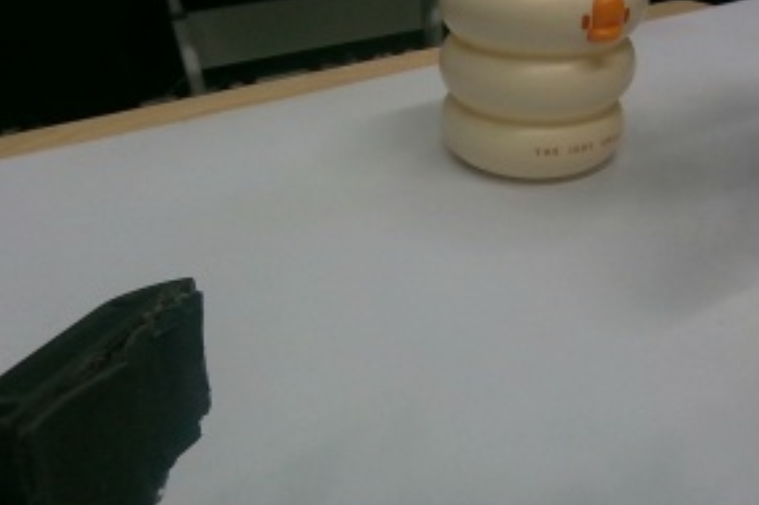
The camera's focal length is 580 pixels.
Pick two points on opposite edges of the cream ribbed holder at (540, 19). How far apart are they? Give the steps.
Physical span ~ 9.5 cm
Edge pixels: (442, 72), (633, 72)
Apparent span = 633 - 442 = 191 px
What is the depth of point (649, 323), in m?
0.220
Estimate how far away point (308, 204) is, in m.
0.295
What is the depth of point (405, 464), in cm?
17.5
